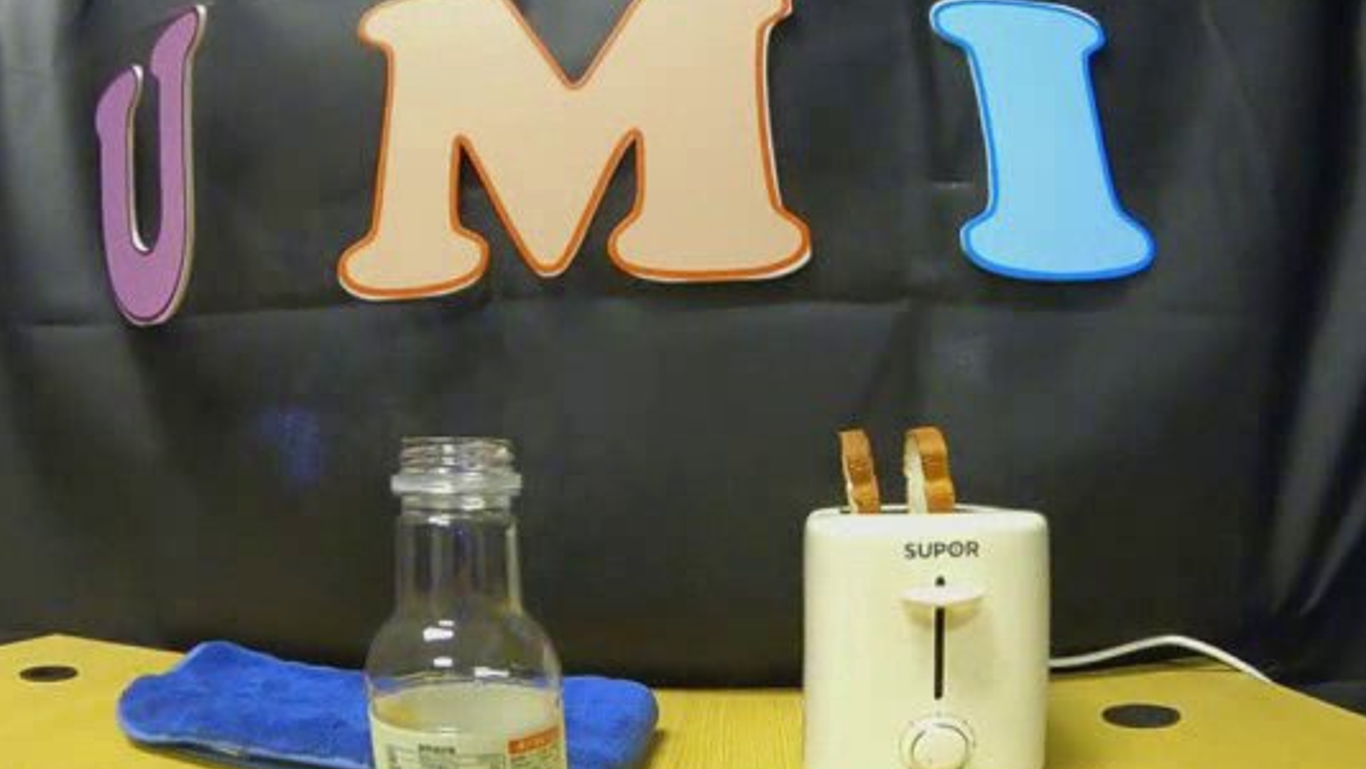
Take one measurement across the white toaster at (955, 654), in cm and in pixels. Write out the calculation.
Physical size ≈ 12.0 cm
Edge pixels: (805, 654), (1045, 654)
Size in the image = 1045 - 805 = 240 px
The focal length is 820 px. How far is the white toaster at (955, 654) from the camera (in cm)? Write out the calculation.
Distance = focal length × physical size / size in the image = 820 × 12.0 / 240 = 41.0 cm
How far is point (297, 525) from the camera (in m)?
0.654
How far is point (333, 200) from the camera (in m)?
0.626
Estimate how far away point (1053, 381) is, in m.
0.599
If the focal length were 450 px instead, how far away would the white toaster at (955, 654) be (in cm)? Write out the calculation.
Distance = focal length × physical size / size in the image = 450 × 12.0 / 240 = 22.5 cm
